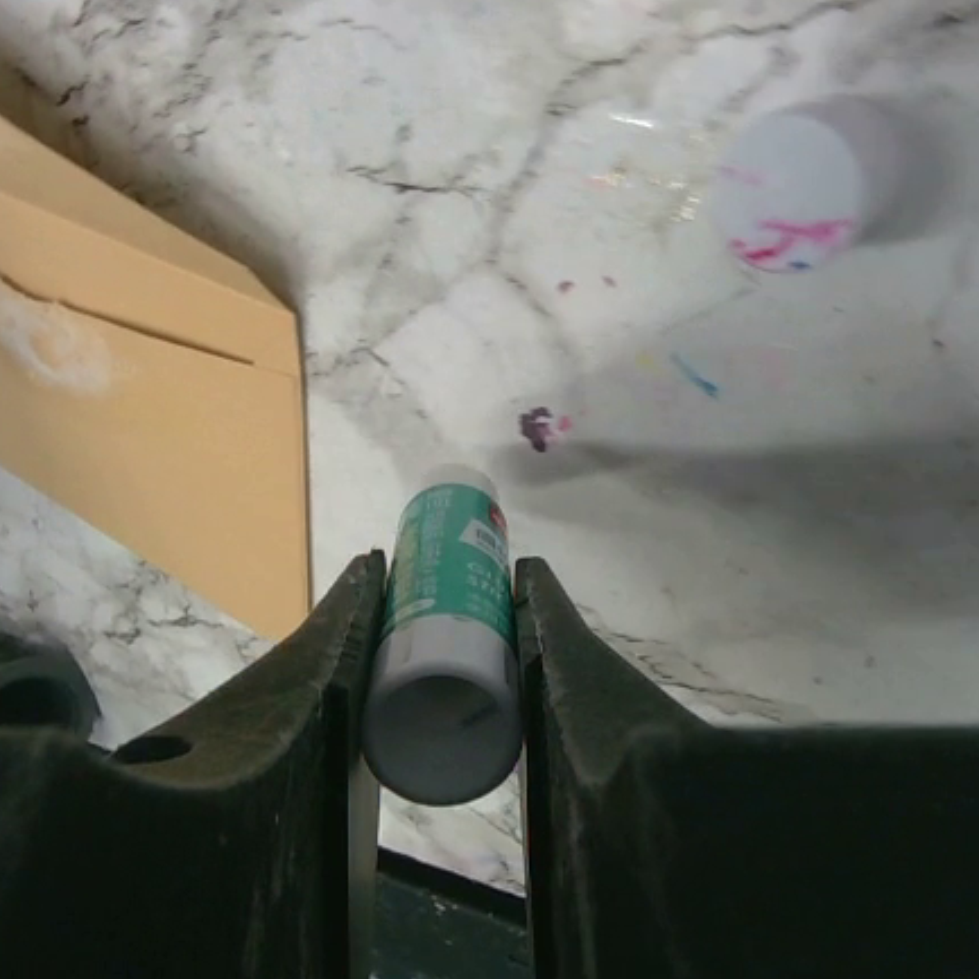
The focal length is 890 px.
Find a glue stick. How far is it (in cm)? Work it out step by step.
Location: (442, 708)
Edges: (380, 635), (514, 635)
Size in the image = 514 - 380 = 134 px
Real size ≈ 1.7 cm
Distance = focal length × real size / size in the image = 890 × 1.7 / 134 = 11.3 cm
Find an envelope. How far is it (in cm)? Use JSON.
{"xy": [91, 347], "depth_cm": 25.2}
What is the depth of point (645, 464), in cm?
16.4
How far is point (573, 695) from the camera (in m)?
0.087
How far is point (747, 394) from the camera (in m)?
0.146
